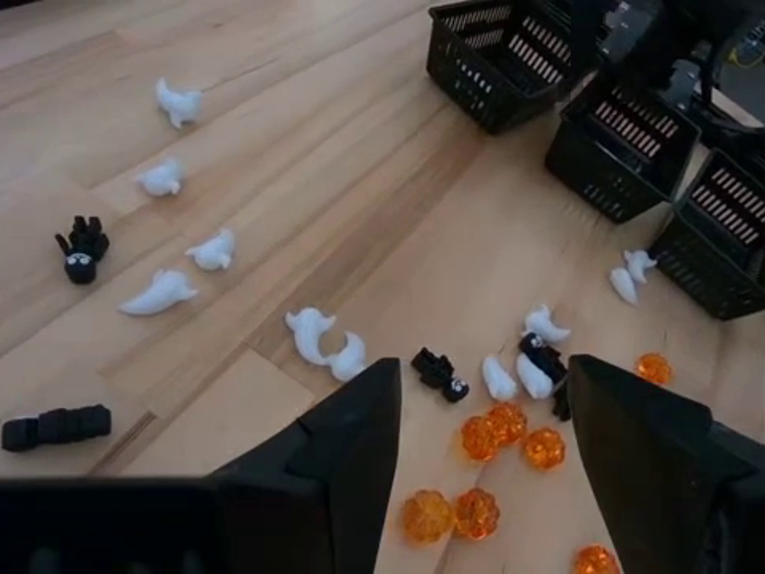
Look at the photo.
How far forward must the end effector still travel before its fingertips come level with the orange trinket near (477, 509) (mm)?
106
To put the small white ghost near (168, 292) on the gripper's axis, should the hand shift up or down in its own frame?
down
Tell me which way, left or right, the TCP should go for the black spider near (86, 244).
left
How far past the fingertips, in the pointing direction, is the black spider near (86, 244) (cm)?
13.9
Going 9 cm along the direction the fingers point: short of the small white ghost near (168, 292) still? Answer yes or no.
Yes.
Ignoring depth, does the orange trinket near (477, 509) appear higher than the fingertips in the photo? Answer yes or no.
No.
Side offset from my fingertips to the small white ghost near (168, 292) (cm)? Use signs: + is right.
-14.6
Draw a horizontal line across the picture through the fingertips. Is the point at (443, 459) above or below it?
Below.
